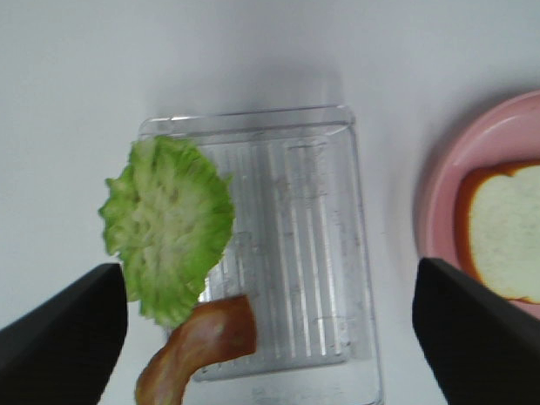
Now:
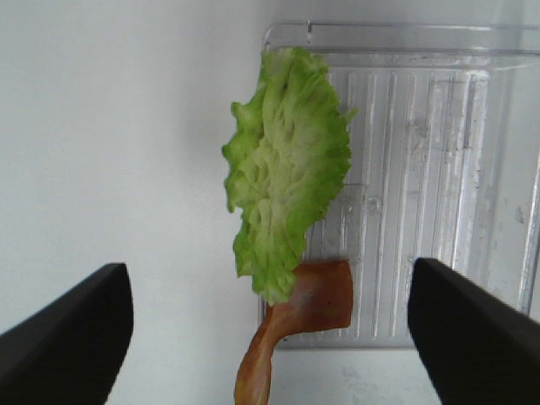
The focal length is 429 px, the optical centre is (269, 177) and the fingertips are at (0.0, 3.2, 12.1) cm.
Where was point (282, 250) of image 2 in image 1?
[178, 289]
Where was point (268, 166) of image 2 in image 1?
[150, 222]
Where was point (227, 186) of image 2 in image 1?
[106, 237]
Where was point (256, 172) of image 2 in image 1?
[136, 226]
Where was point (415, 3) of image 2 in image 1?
[259, 95]
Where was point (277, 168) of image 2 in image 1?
[163, 224]
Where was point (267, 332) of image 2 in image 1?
[168, 353]
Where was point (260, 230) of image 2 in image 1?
[147, 270]
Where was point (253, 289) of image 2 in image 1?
[141, 316]
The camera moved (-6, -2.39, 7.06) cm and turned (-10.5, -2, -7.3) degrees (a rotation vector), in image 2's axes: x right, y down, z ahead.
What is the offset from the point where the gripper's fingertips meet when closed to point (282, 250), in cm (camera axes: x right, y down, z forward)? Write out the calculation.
Match in image 1: (178, 289)
Lens distortion: small
Corrected for the turn = (178, 289) rotated by (10.5, 2, 7.3) degrees = (188, 197)
Parallax in x = 188 - 282 = -94 px
Pixels from centre = 188 - 269 = -81 px
Depth = (focal length * move right - pixels from centre * move ahead) / parallax = (429 * (-6) - (-81) * 7.06) / (-94) = (-2574 - (-571.86)) / (-94) = -2002.14 / (-94) = 21.3 cm
Right of the camera = (x - centre x) * depth / focal length = (282 - 269) * 21.3 / 429 = 0.6 cm
Down from the camera = (y - centre y) * depth / focal length = (250 - 177) * 21.3 / 429 = 3.6 cm
Offset = (right, down, depth) - fingertips = (0.6, 3.6, 21.3) - (0.0, 3.2, 12.1) = (0.6, 0.4, 9.2) cm
Between the fingers? no
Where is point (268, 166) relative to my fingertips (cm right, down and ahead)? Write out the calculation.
Match in image 1: (150, 222)
Lens distortion: small
Corrected for the turn = (150, 222) rotated by (10.5, 2, 7.3) degrees = (166, 129)
Parallax in x = 166 - 268 = -102 px
Pixels from centre = 166 - 269 = -103 px
Depth = (focal length * move right - pixels from centre * move ahead) / parallax = (429 * (-6) - (-103) * 7.06) / (-102) = (-2574 - (-727.18)) / (-102) = -1846.82 / (-102) = 18.1 cm
Right of the camera = (x - centre x) * depth / focal length = (268 - 269) * 18.1 / 429 = 0.0 cm
Down from the camera = (y - centre y) * depth / focal length = (166 - 177) * 18.1 / 429 = -0.5 cm
Offset = (right, down, depth) - fingertips = (0.0, -0.5, 18.1) - (0.0, 3.2, 12.1) = (0.0, -3.7, 6.0) cm
Between the fingers? no
